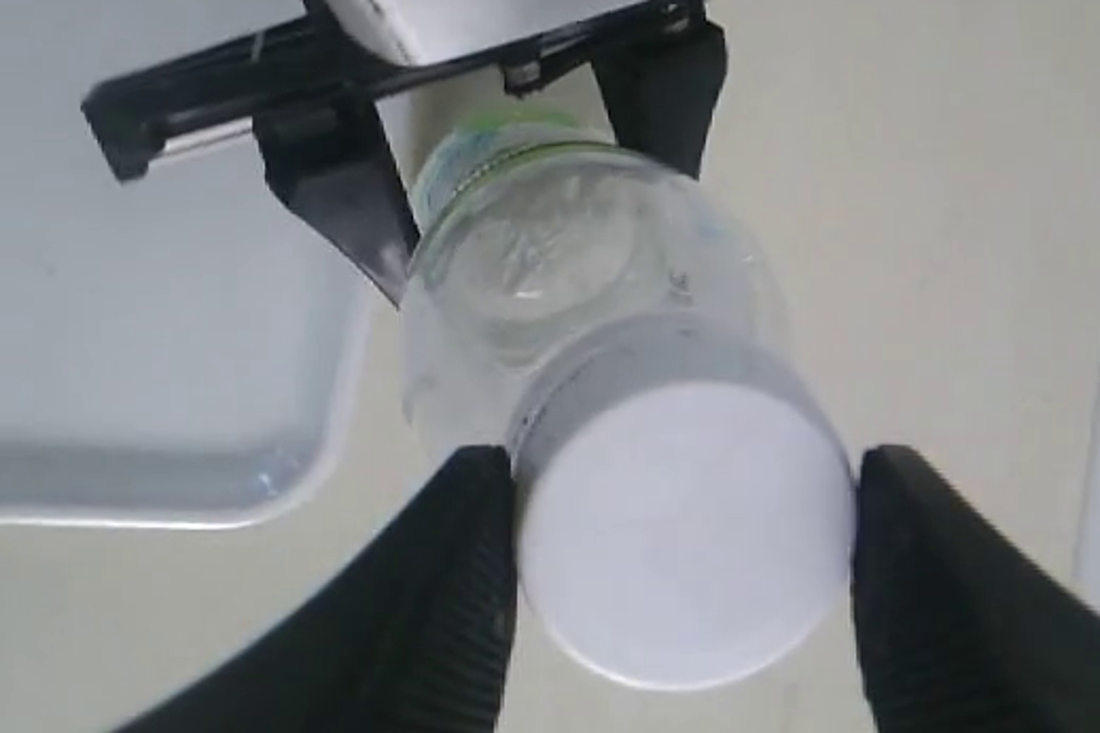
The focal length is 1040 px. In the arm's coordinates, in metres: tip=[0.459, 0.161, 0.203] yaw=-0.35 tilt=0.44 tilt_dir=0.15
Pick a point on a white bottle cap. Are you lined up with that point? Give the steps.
White bottle cap: pixel (679, 541)
Where the gripper would land: (394, 235)
Offset right in the picture ~ -0.010 m, ignoring height (the point only appears right of the landing spot because of the viewpoint)
Offset up in the picture ~ 0.009 m, ignoring height (the point only appears below the landing spot because of the viewpoint)
Picture right, in the arm's axes = (cos(yaw), sin(yaw)) = (cos(-0.35), sin(-0.35)) = (0.939, -0.343)
Picture up, in the arm's axes = (-sin(yaw), cos(yaw)) = (0.343, 0.939)
Move = offset right * picture right + offset up * picture up = -0.010 * (0.939, -0.343) + 0.009 * (0.343, 0.939) = (-0.006, 0.012) m
New position = tip + move = (0.459, 0.161) + (-0.006, 0.012) = (0.453, 0.173) m
Length of the move = sqrt((-0.006)**2 + 0.012**2) = 0.013 m
Lined up (within 0.02 m)? 0.013 < 0.02, so yes
